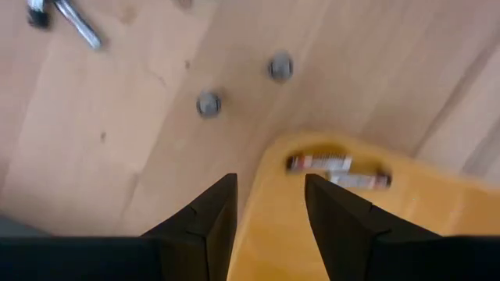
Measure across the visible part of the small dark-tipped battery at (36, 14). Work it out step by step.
Physical size ≈ 1.2 cm
Edges: (28, 14), (48, 14)
Apparent size = 48 − 28 = 20 px
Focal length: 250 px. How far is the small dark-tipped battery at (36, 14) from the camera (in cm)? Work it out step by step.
Distance from the camera = focal length × physical size ÷ apparent size = 250 × 1.2 ÷ 20 = 15.0 cm
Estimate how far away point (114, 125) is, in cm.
19.3
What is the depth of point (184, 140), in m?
0.198
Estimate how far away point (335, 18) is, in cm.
18.0
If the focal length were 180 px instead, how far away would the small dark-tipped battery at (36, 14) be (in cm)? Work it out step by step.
Distance from the camera = focal length × physical size ÷ apparent size = 180 × 1.2 ÷ 20 = 10.8 cm
